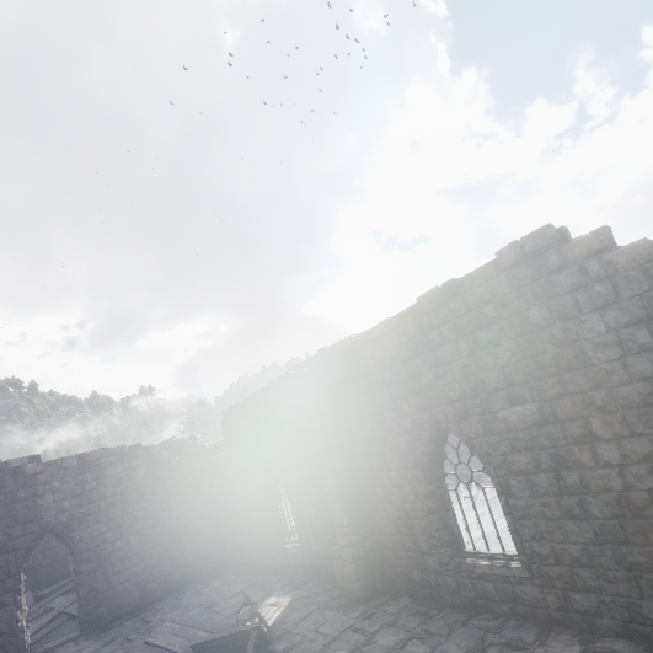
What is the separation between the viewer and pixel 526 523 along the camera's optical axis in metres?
7.41

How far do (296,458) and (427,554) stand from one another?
5.44 meters

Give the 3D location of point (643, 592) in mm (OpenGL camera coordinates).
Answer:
(5080, -4271, -6066)

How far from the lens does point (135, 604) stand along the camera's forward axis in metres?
15.3

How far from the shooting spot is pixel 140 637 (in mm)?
12500

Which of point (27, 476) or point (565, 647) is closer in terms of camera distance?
point (565, 647)

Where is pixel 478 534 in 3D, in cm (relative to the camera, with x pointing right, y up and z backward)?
(1059, -1451, -2656)

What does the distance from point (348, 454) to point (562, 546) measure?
5697 millimetres

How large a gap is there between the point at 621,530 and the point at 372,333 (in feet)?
20.7

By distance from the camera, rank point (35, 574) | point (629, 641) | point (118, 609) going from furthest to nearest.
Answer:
point (35, 574)
point (118, 609)
point (629, 641)

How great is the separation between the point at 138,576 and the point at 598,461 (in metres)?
17.3

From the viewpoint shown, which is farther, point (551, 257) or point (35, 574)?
point (35, 574)

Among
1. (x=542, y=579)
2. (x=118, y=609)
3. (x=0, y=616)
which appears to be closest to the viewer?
(x=542, y=579)

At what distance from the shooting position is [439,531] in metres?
9.01

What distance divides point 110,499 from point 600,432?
17519 mm

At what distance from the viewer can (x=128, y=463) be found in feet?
55.9

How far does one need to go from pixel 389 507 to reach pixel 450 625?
283cm

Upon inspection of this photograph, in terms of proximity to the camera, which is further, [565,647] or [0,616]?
[0,616]

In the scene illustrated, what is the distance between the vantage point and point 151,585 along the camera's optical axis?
15.8 meters

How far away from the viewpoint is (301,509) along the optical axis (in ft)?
43.8

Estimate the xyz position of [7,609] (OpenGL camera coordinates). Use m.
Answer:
(-10.99, -9.81, -13.18)

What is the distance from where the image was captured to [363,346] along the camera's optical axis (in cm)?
1065

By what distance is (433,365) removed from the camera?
8.94m
